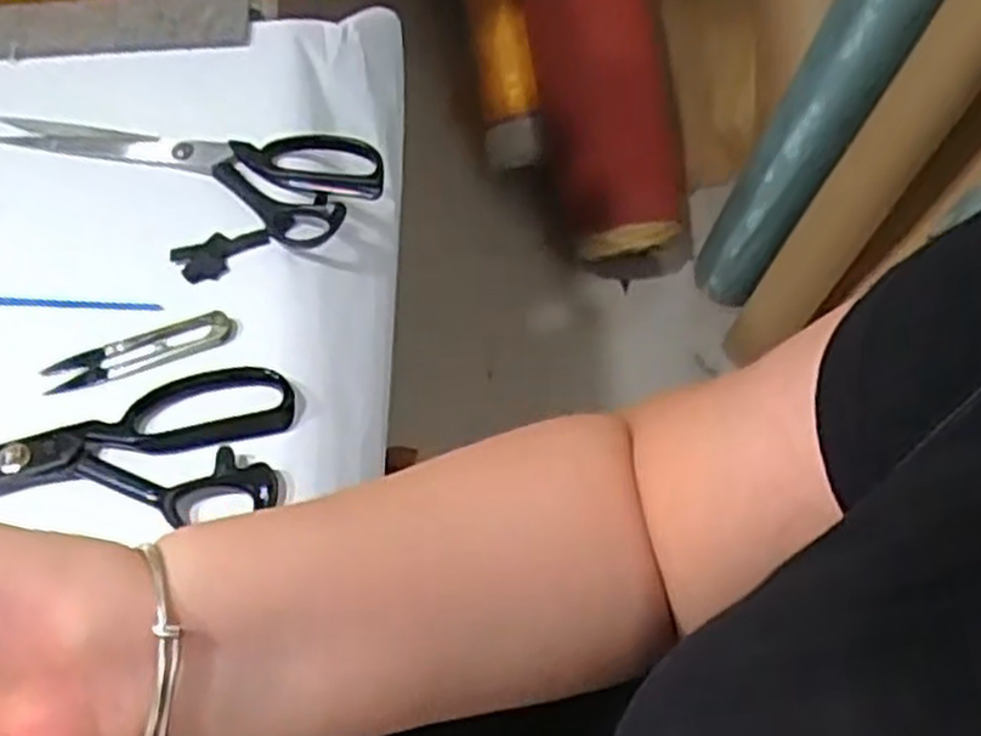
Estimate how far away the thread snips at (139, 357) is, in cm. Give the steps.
Opposite edges: (44, 391), (238, 327)
Real size: about 11.1 cm
Size in pixels = sqrt((238 - 44)^2 + (391 - 327)^2) = 204 px
Focal length: about 940 px
Depth = focal length * real size / size in pixels = 940 * 11.1 / 204 = 51.1 cm
